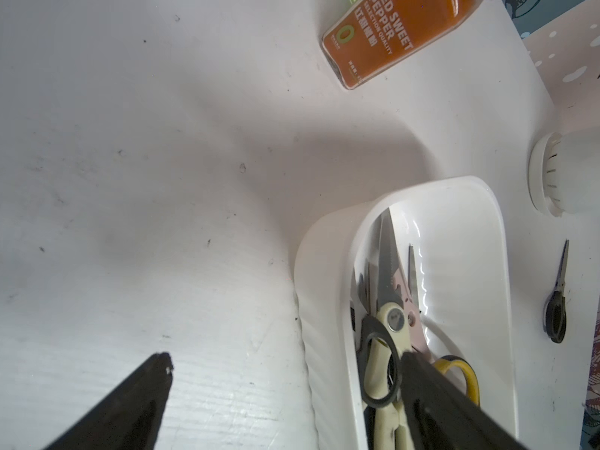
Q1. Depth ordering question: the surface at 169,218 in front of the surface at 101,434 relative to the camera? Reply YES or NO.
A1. NO.

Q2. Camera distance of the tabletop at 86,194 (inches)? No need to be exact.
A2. 5 in.

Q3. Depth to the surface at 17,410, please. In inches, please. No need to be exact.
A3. 4 in.

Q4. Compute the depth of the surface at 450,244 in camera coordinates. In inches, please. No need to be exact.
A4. 9 in.

